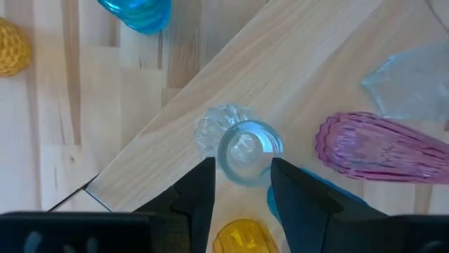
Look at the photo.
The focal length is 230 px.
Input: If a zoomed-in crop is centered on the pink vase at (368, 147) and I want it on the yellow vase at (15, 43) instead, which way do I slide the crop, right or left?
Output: left
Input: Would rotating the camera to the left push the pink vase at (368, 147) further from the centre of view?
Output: yes
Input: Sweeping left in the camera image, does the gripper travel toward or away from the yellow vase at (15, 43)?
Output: toward
